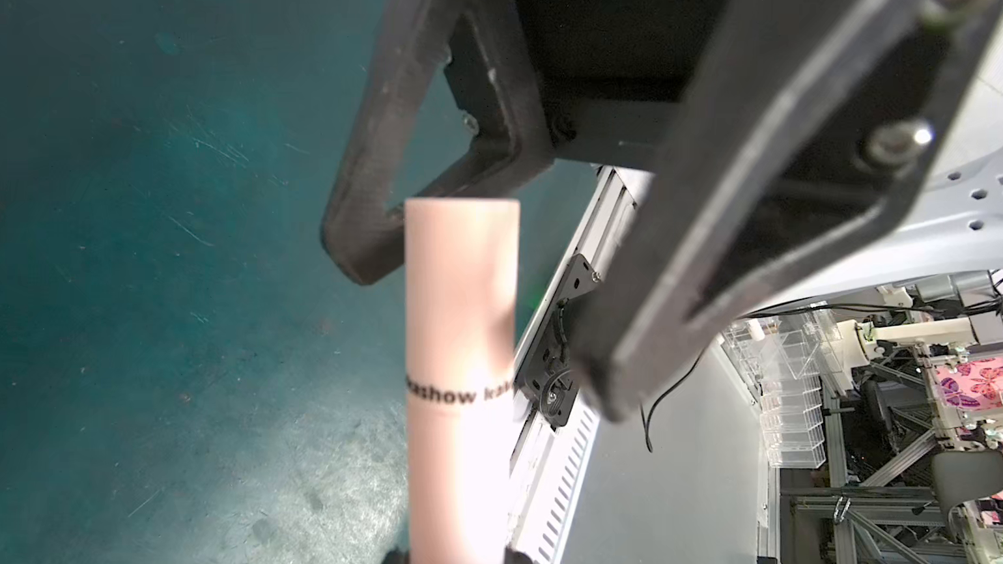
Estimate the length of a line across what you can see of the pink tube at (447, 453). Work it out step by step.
True span ≈ 1.8 cm
Opposite edges: (408, 453), (508, 453)
Span in the image = 508 - 408 = 100 px
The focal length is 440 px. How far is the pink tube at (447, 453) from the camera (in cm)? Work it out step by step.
Depth = focal length × true span / span in the image = 440 × 1.8 / 100 = 7.9 cm
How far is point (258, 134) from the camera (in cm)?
30.8
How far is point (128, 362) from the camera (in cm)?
23.1
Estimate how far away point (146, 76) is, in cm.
27.1
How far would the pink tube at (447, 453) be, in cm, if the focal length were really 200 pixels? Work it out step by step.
Depth = focal length × true span / span in the image = 200 × 1.8 / 100 = 3.6 cm
